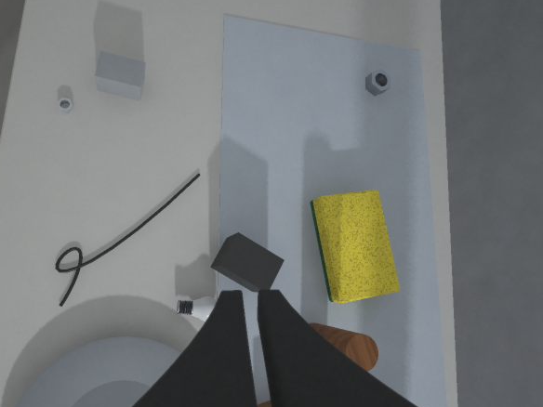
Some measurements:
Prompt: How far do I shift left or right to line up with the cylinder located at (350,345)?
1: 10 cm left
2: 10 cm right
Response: 2: 10 cm right

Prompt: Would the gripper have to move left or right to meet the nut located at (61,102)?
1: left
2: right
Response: 1: left

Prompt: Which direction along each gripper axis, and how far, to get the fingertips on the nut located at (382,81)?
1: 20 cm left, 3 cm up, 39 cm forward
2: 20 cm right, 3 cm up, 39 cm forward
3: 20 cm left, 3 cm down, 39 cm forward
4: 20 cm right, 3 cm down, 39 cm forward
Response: 2: 20 cm right, 3 cm up, 39 cm forward

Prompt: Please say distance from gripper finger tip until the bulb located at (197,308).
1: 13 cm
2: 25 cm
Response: 2: 25 cm

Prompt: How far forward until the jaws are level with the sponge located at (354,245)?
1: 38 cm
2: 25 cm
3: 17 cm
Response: 2: 25 cm

